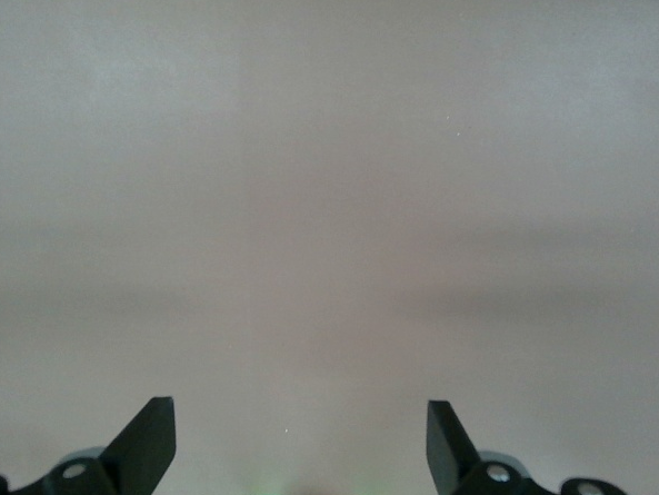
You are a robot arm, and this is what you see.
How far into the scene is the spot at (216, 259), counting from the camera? 22.4 inches
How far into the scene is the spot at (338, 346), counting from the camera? 23.5 inches
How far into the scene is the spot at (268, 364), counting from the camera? 24.0 inches
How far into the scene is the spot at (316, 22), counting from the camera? 19.4 inches
